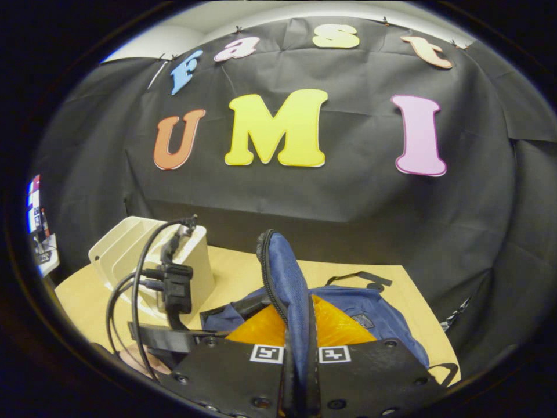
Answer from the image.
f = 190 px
The front-to-back separation from point x=281, y=278 back to point x=274, y=213 is 19.1 inches.
Along the camera's viewing axis, point x=384, y=271 is 21.2 inches out.
Along the camera's viewing axis, point x=419, y=281 is 19.7 inches out.
The range from the camera to point x=297, y=125 is 21.1 inches.
